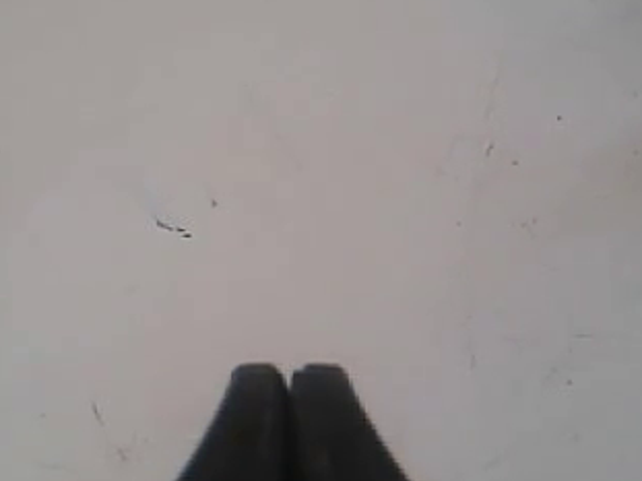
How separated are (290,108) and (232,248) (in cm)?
7.0

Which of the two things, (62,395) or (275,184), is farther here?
(275,184)

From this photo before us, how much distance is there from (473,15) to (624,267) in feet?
0.448

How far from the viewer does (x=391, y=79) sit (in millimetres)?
361

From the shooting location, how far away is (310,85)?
360mm

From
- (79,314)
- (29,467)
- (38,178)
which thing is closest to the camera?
(29,467)

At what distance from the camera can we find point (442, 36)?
1.242 ft

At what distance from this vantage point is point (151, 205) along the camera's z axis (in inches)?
12.52

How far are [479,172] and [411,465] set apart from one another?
110 millimetres

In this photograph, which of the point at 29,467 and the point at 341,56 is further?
the point at 341,56

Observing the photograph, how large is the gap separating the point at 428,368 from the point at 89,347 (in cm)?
9.1

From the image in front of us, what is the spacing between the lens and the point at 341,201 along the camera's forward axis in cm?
31.6

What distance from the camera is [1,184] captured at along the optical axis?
1.077 ft

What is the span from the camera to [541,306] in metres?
0.283

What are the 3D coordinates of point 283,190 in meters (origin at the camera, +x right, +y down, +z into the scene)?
(-0.012, -0.016, 0.320)

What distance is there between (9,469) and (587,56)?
0.239 m

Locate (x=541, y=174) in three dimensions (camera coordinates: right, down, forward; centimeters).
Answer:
(6.9, -2.1, 32.1)

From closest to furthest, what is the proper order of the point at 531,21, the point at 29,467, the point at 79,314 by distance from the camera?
the point at 29,467 → the point at 79,314 → the point at 531,21

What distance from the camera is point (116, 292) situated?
11.50 inches

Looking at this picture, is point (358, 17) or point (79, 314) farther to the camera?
point (358, 17)

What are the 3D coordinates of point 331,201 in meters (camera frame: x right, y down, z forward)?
(0.003, -0.012, 0.317)

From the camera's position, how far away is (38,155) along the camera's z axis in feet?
1.109

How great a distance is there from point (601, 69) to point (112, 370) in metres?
0.201
